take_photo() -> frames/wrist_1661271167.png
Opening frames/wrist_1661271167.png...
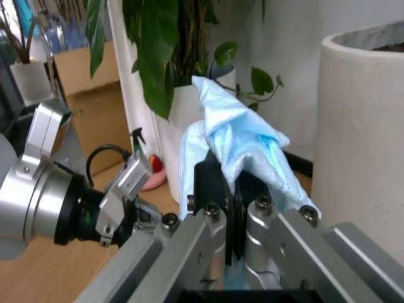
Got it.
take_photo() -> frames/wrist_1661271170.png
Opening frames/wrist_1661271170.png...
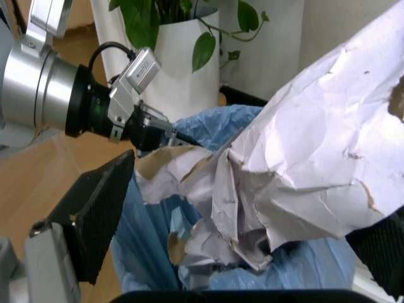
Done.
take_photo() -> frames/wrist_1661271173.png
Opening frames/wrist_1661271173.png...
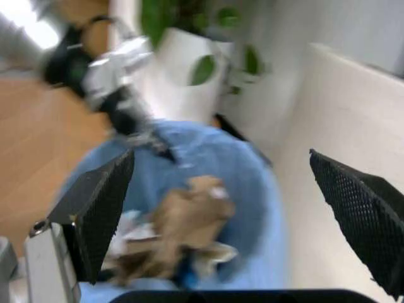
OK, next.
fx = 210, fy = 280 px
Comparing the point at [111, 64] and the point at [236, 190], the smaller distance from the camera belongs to the point at [111, 64].
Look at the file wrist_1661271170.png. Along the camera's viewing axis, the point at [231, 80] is 46.1 inches out.
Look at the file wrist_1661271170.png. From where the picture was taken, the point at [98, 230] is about 3.2 inches away.
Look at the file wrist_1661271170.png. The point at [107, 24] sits 37.6 inches from the camera.
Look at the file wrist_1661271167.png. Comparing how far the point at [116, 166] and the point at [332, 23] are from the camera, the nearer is the point at [332, 23].
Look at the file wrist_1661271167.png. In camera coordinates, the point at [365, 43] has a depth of 17.2 inches.
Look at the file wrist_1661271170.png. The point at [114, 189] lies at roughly 3.7 inches from the camera.
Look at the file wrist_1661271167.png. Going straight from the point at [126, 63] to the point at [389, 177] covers 40.5 inches.
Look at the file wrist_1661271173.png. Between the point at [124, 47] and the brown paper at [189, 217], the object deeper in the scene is the brown paper at [189, 217].
